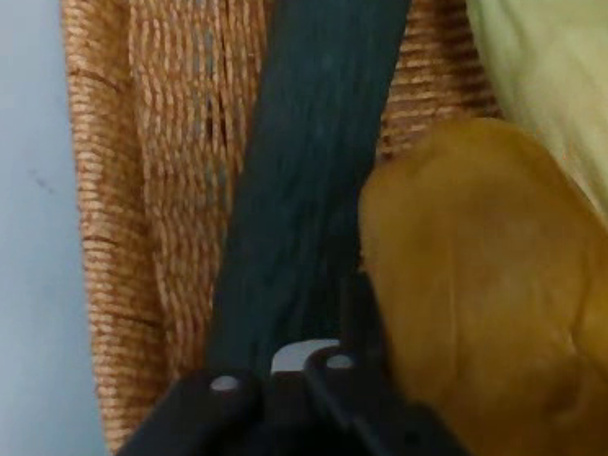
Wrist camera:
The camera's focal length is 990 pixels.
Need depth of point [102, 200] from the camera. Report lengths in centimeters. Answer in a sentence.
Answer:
Point [102, 200] lies at roughly 29.4 centimeters from the camera.
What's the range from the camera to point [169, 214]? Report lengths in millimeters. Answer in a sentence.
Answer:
The depth of point [169, 214] is 300 millimeters.
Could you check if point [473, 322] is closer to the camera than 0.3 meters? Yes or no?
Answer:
Yes.
